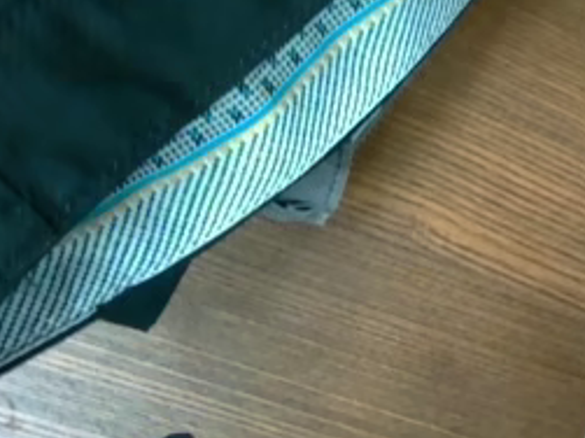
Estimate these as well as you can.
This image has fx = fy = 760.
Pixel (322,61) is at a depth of 18.1 cm.
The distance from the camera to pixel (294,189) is 21.0 cm.
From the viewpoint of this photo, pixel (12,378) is 26.3 cm away.
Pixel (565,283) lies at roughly 24.7 cm from the camera.
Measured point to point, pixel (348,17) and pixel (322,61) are 1.2 cm apart.
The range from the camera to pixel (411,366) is 25.3 cm.
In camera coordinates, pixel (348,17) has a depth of 18.1 cm.
